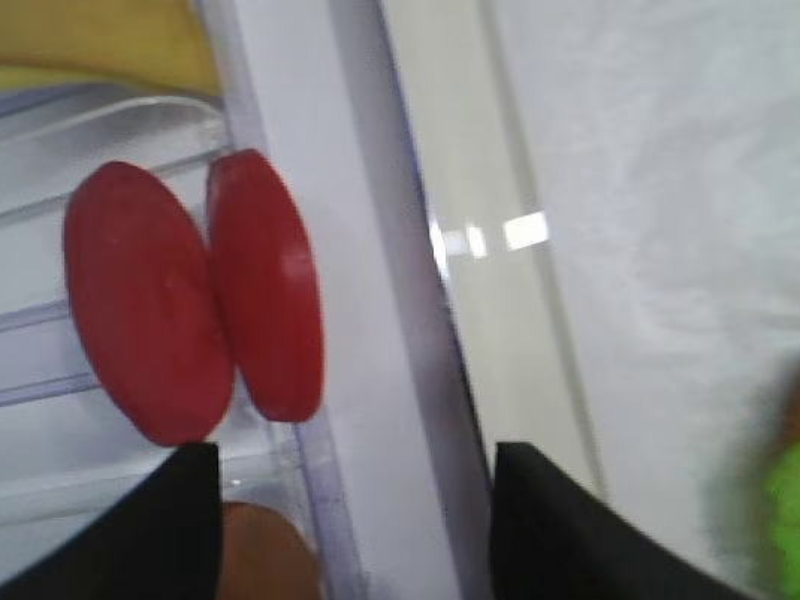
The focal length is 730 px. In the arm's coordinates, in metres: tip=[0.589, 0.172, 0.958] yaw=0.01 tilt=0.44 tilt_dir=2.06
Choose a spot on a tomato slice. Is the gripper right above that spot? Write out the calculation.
Tomato slice: pixel (260, 255)
Where the gripper would land: (434, 412)
Offset right in the image ≈ -0.039 m
Offset up in the image ≈ 0.047 m
Image right, in the arm's axes = (cos(yaw), sin(yaw)) = (cos(0.01), sin(0.01)) = (1.000, 0.010)
Image up, in the arm's axes = (-sin(yaw), cos(yaw)) = (-0.010, 1.000)
Move = offset right × image right + offset up × image up = -0.039 × (1.000, 0.010) + 0.047 × (-0.010, 1.000) = (-0.039, 0.047) m
New position = tip + move = (0.589, 0.172) + (-0.039, 0.047) = (0.550, 0.219) m
Length of the move = √((-0.039)² + 0.047²) = 0.061 m
Lined up (within 0.02 m)? 0.061 ≥ 0.02, so no
